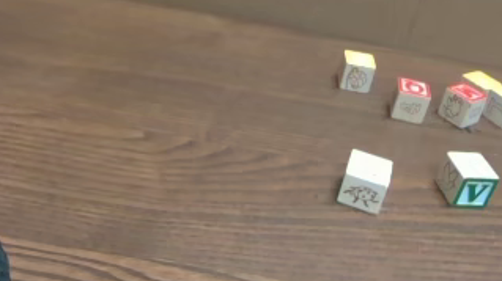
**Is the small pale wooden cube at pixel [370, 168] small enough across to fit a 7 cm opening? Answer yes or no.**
Yes

